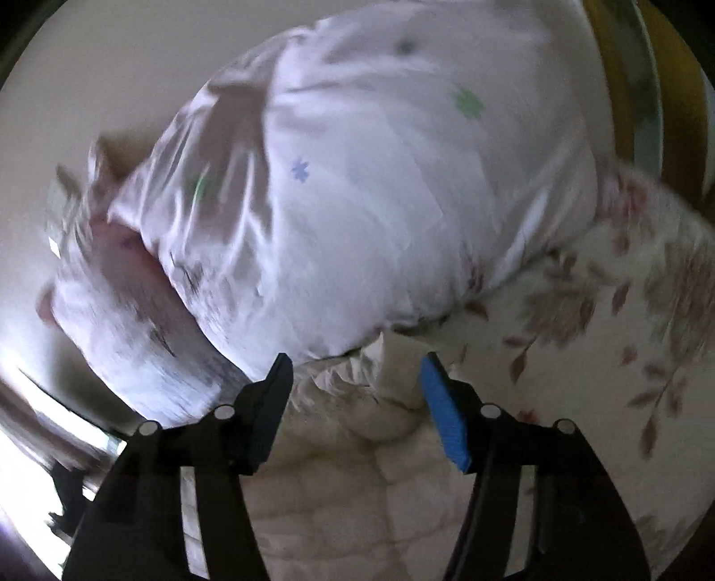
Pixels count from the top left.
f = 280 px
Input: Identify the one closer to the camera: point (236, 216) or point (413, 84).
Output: Point (413, 84).
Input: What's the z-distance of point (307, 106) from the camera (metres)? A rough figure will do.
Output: Approximately 0.16 meters.
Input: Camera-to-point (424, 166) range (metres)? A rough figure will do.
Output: Approximately 0.15 meters.
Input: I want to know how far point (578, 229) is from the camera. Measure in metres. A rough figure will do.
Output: Approximately 0.22 meters.
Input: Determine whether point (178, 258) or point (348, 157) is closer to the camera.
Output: Point (348, 157).
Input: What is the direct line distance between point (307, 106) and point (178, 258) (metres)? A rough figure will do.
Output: Approximately 0.19 meters.
